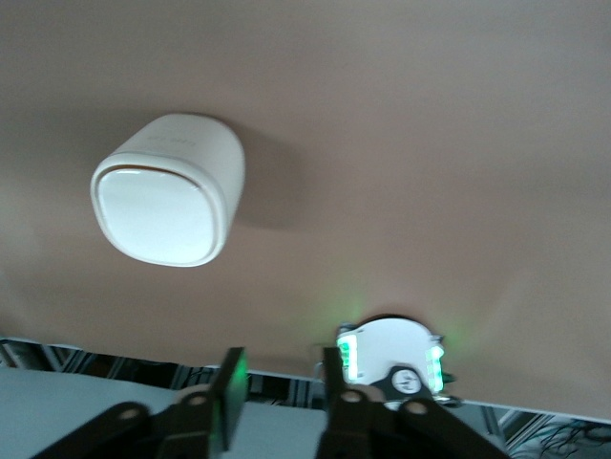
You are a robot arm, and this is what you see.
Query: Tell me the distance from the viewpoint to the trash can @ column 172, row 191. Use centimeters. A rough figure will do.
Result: Somewhere near 34 cm.
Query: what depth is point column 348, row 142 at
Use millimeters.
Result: 448 mm.
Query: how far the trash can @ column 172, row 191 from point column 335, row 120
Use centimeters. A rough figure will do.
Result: approx 20 cm
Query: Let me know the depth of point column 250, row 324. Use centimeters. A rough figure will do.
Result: Its depth is about 69 cm.
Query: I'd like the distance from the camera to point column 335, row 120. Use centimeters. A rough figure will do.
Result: 43 cm, roughly.
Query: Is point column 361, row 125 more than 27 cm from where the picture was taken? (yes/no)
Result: yes
